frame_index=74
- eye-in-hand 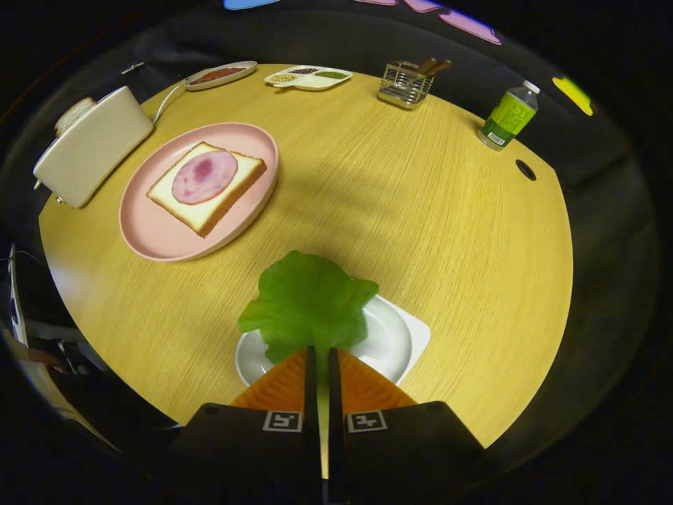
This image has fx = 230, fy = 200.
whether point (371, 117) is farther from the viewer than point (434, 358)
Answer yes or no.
yes

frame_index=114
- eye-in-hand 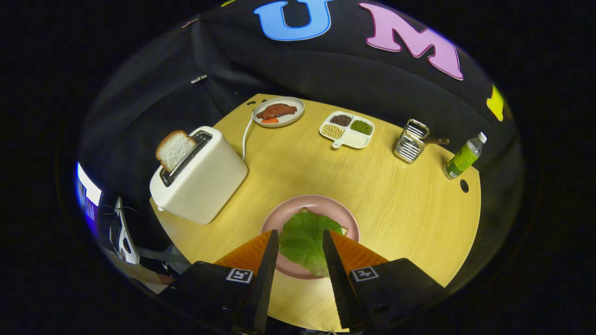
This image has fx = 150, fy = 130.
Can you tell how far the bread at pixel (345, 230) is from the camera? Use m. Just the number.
0.273

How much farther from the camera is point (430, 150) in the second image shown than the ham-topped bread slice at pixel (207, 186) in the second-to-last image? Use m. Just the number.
0.180

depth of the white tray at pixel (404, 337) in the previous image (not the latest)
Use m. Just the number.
0.186

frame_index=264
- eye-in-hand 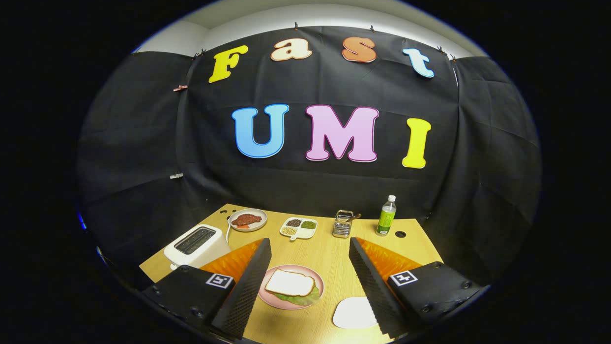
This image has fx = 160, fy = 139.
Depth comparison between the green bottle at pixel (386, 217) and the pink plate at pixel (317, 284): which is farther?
green bottle

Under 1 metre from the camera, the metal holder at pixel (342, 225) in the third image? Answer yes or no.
yes

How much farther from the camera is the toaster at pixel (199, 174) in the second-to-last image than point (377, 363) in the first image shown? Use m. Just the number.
0.064

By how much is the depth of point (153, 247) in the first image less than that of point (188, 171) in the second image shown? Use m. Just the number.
0.032

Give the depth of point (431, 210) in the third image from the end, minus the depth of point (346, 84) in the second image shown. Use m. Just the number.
-0.225

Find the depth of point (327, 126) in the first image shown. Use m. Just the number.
0.286

